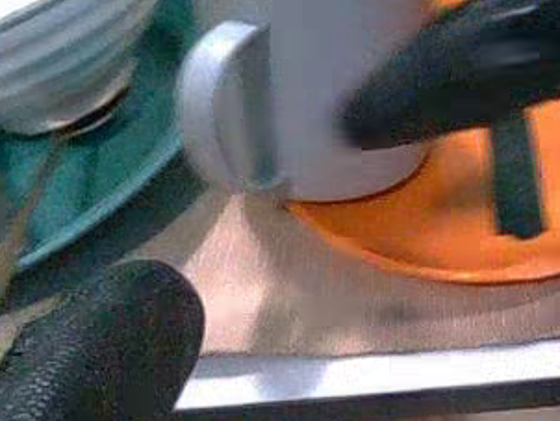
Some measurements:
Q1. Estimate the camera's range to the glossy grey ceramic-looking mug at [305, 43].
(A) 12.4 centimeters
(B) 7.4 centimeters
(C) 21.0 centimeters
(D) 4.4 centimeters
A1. (C)

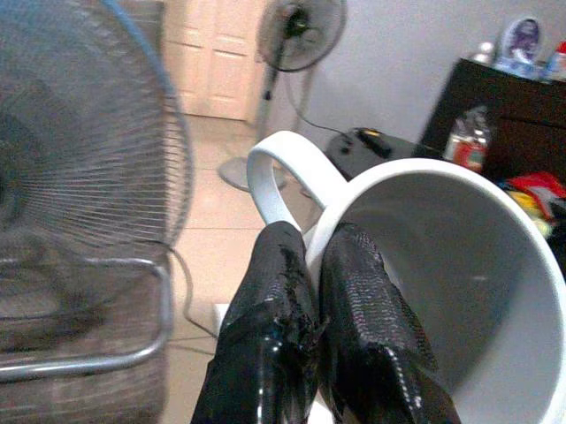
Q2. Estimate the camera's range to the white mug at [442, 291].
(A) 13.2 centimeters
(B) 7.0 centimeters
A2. (A)

